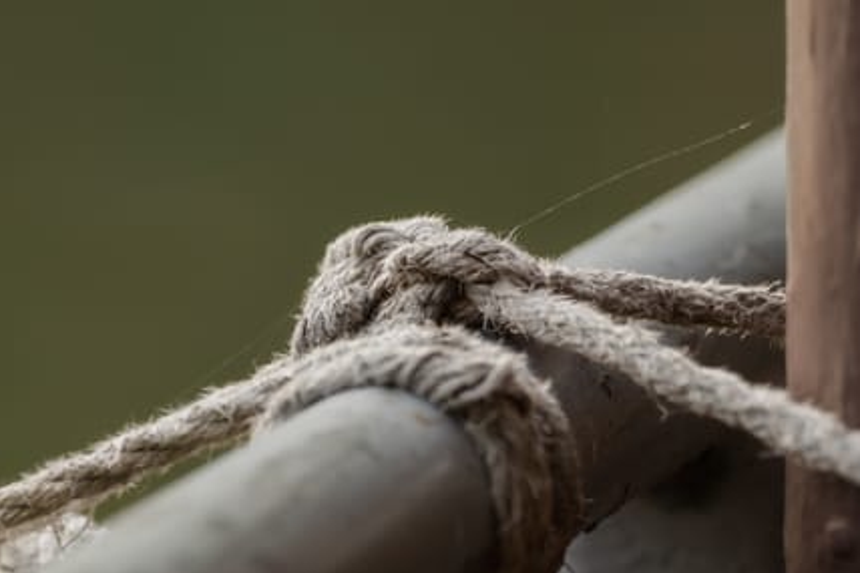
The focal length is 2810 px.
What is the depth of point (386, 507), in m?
0.373
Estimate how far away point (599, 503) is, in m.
0.463
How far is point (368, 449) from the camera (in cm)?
37.6
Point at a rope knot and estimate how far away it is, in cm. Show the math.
Pixel: (408, 278)
Opposite edges: (304, 300), (543, 262)
Apparent size = √((543 - 304)² + (300 - 262)²) = 242 px
Actual size ≈ 3.8 cm
Distance from the camera = focal length · actual size / apparent size = 2810 · 3.8 / 242 = 44.1 cm
